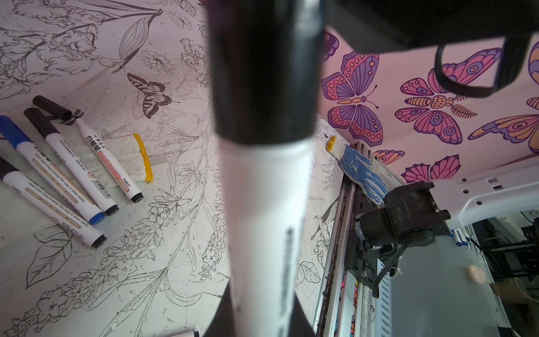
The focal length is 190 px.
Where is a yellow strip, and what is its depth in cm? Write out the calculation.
Position in the image: (137, 136)
Opposite edges: (137, 133), (150, 182)
Size in pixels = sqrt((150 - 137)^2 + (182 - 133)^2) = 51 px
Actual size: about 6.8 cm
Depth = focal length * actual size / size in pixels = 190 * 6.8 / 51 = 25.3 cm
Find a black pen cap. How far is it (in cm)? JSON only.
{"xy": [42, 125], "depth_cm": 20.4}
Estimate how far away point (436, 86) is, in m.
0.466
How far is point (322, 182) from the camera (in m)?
0.437
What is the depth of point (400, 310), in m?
0.366
